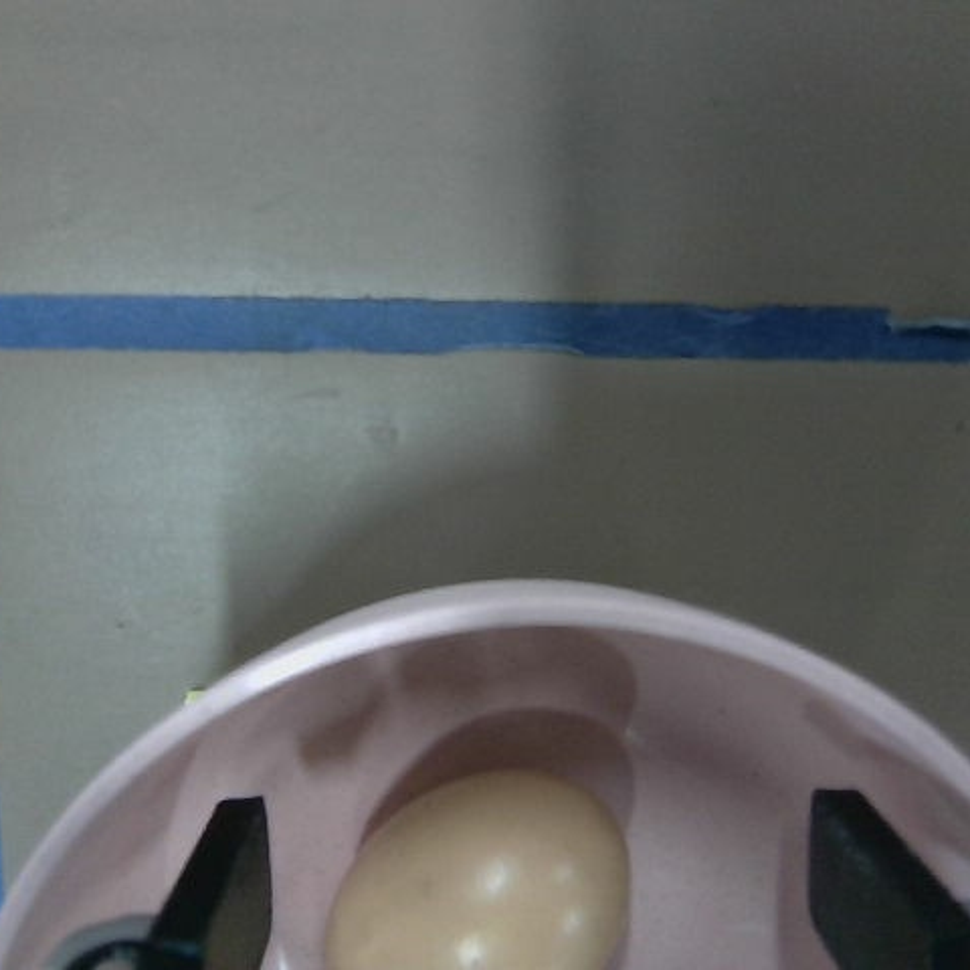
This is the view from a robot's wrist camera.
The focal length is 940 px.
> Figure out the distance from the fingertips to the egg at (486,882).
0.6 in
